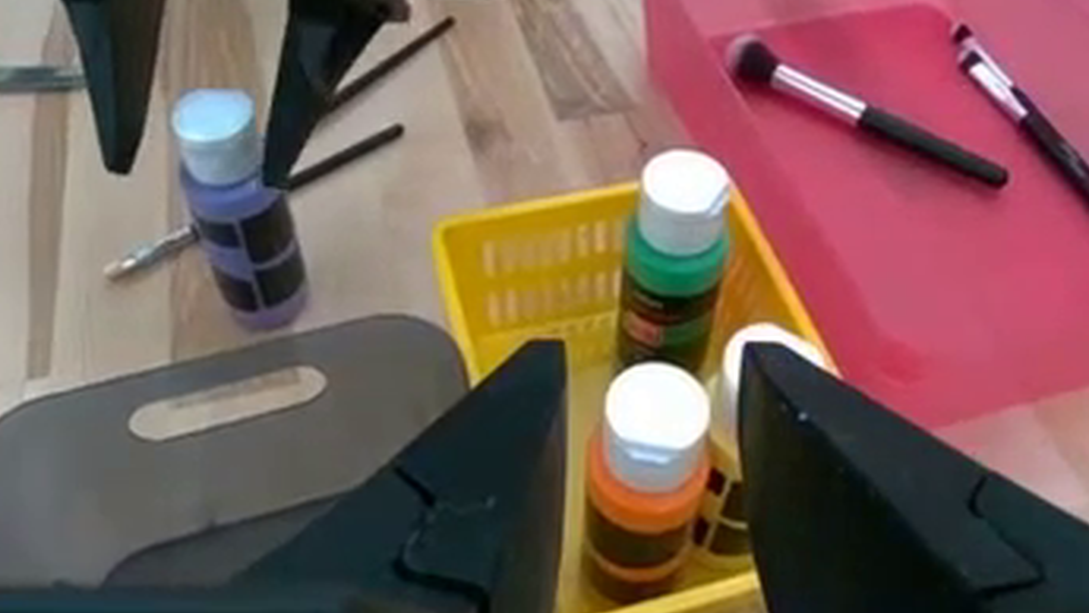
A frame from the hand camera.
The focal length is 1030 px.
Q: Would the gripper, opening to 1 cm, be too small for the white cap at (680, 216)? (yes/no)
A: yes
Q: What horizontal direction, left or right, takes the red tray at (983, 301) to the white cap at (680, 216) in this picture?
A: left
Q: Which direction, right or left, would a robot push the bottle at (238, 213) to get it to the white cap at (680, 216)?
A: right
